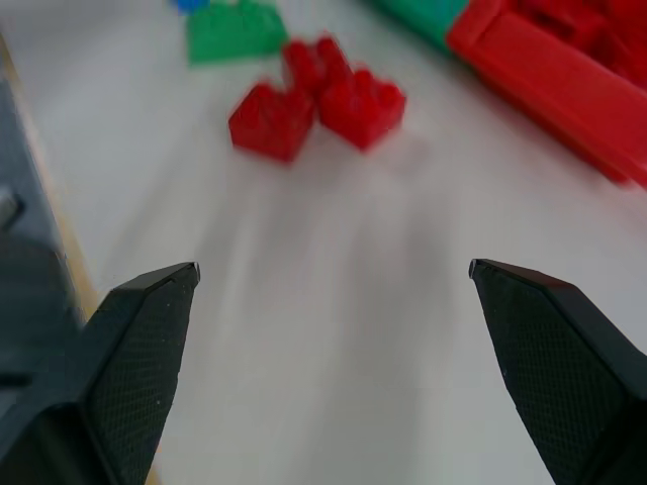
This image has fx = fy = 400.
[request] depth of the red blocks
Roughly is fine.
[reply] 183 mm.
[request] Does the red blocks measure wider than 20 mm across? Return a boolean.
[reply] True
